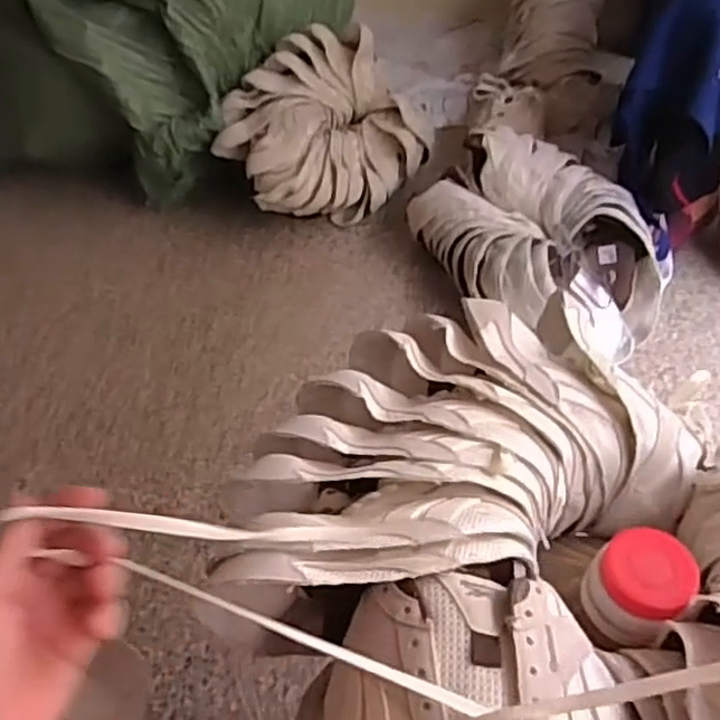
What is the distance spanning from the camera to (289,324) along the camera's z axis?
123.0 centimetres

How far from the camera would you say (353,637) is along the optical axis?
0.435 m

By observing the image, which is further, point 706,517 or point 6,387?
point 6,387

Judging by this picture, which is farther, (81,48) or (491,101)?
(491,101)

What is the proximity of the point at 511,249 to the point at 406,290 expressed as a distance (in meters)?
0.204

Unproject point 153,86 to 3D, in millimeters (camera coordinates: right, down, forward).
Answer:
(-340, -450, 1261)

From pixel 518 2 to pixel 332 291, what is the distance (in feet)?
2.811

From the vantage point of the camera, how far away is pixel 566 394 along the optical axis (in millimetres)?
592

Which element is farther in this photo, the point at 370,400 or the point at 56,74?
the point at 56,74

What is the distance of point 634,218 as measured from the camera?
3.966 feet

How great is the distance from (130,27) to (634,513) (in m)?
1.147

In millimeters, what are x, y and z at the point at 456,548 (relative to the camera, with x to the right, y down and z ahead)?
(58, 112, 450)

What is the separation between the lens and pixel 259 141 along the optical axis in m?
1.301

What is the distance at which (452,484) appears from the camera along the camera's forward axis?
19.55 inches

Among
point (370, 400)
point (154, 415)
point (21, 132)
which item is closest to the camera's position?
point (370, 400)

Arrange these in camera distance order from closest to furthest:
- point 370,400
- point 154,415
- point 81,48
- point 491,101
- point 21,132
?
1. point 370,400
2. point 154,415
3. point 81,48
4. point 21,132
5. point 491,101

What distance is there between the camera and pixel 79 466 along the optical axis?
1011mm

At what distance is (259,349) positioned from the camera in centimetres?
118.6

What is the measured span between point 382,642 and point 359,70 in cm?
121.2

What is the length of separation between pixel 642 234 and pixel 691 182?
18.6cm

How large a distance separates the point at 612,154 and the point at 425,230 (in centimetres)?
54.8

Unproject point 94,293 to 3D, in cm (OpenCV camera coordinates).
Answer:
(-44.0, -11.0, 125.8)

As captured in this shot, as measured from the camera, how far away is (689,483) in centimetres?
57.6
